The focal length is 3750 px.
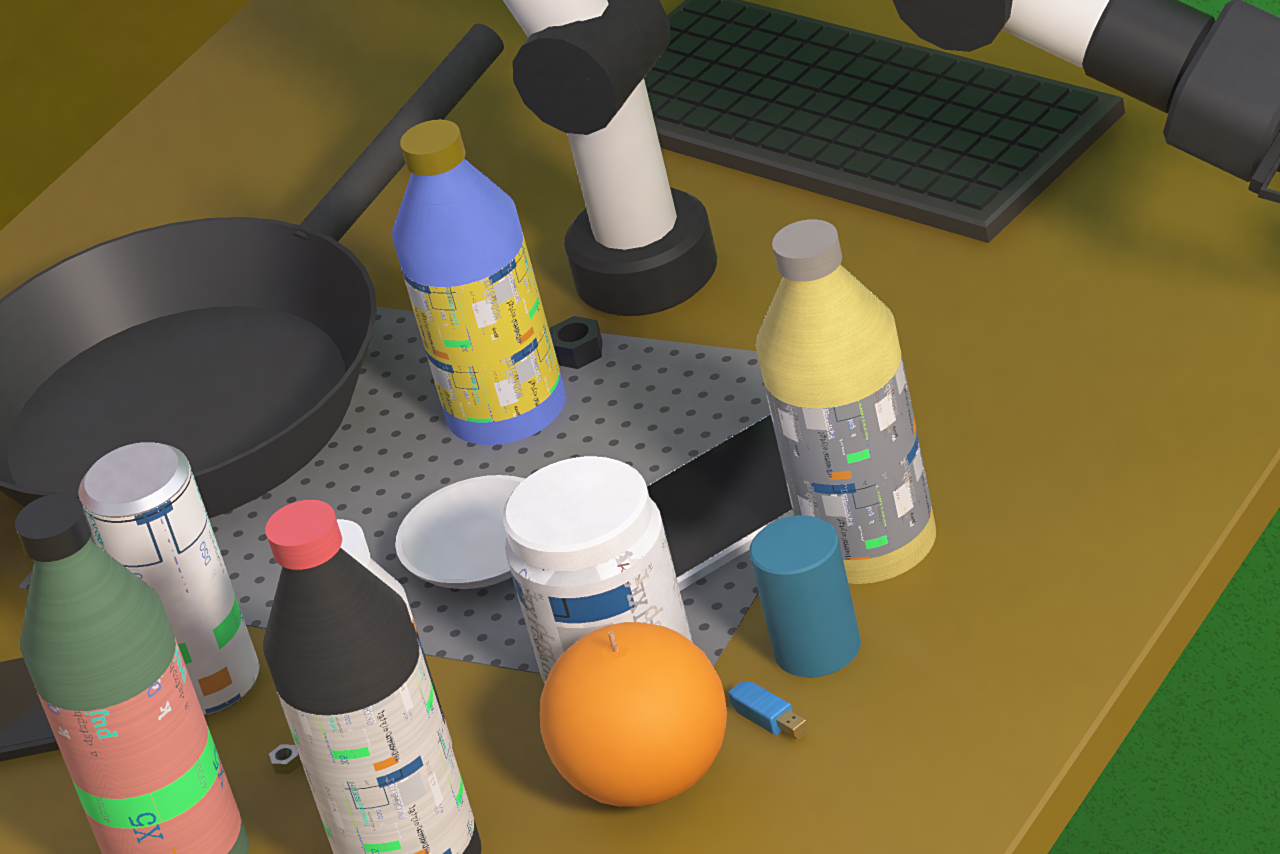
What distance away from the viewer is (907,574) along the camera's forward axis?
177.8cm

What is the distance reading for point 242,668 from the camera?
1794 millimetres

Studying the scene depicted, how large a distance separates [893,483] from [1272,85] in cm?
25.4

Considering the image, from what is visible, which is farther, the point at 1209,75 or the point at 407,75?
the point at 407,75

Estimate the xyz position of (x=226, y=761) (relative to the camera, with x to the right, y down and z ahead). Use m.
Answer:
(-0.195, 0.158, 1.771)

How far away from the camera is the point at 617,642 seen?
166.1cm

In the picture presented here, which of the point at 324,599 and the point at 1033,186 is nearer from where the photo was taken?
the point at 324,599

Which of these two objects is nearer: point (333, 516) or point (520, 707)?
point (333, 516)

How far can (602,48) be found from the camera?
6.210 feet

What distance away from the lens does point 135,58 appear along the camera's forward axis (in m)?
3.796

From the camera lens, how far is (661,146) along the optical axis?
6.914 feet

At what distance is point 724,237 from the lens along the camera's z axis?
2030 mm

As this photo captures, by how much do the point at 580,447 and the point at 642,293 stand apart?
11.0 centimetres

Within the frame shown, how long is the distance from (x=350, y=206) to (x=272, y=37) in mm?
285

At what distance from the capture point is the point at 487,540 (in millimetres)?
1855

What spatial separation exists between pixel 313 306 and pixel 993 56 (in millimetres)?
412

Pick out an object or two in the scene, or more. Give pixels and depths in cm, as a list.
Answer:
- bowl [459,534]: 186.3 cm
- plug [766,710]: 170.5 cm

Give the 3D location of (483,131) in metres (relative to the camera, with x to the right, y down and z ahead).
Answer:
(-0.090, -0.171, 2.164)
